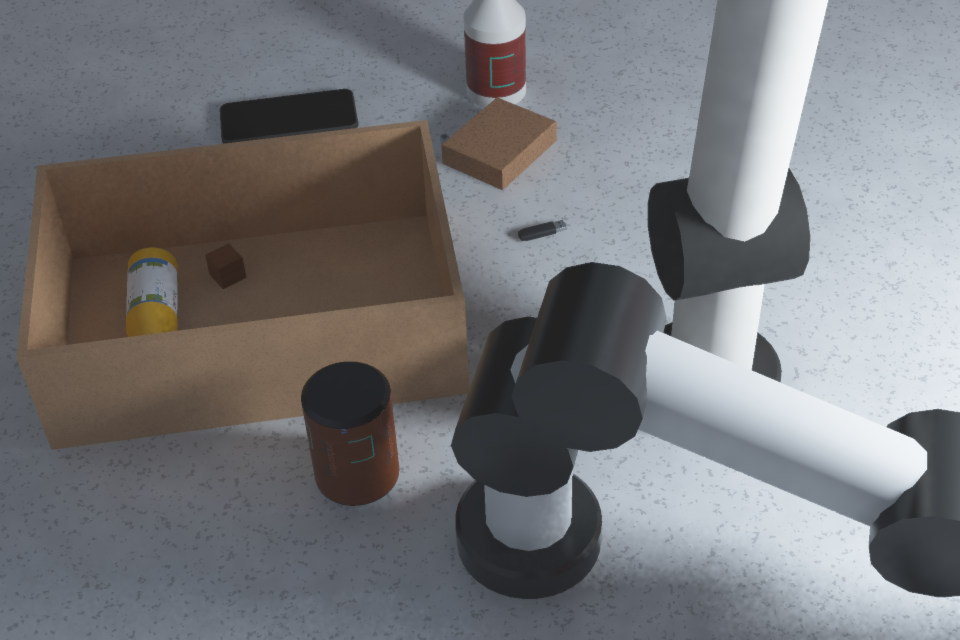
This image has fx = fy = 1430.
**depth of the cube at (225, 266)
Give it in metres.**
1.40

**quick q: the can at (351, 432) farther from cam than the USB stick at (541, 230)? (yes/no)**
No

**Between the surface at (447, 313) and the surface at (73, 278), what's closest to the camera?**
surface at (447, 313)

